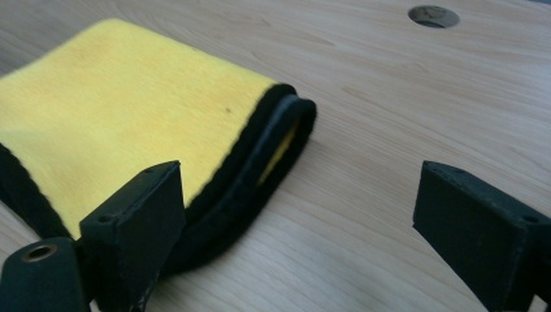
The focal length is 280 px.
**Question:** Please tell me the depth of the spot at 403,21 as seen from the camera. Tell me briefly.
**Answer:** I'd say 0.285 m.

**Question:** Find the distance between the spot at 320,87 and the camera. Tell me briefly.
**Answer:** 0.224 m, roughly.

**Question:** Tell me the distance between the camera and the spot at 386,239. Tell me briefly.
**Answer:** Looks like 0.146 m.

